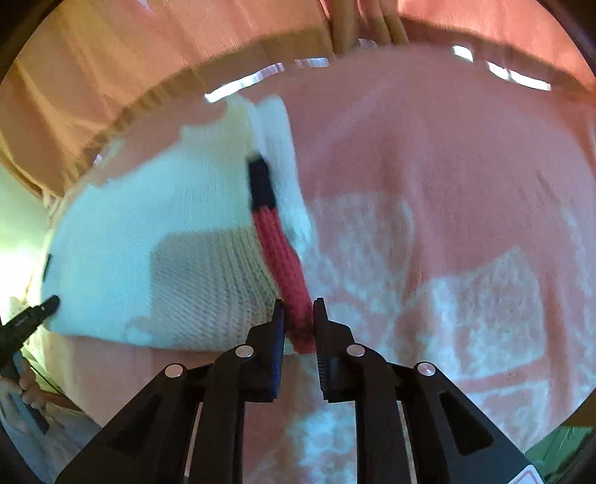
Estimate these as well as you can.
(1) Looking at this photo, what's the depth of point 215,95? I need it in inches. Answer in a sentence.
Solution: The distance between the lens and point 215,95 is 13.7 in.
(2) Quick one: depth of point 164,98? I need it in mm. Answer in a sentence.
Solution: Point 164,98 lies at roughly 392 mm from the camera.
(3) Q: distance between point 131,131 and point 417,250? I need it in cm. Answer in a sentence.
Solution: A string stretched from point 131,131 to point 417,250 would measure 68.0 cm.
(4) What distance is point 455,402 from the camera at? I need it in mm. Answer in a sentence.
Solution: In this image, the depth of point 455,402 is roughly 48 mm.
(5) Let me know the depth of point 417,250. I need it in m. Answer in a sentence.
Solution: The distance from the camera to point 417,250 is 0.145 m.
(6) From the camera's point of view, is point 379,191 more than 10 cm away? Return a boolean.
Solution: true
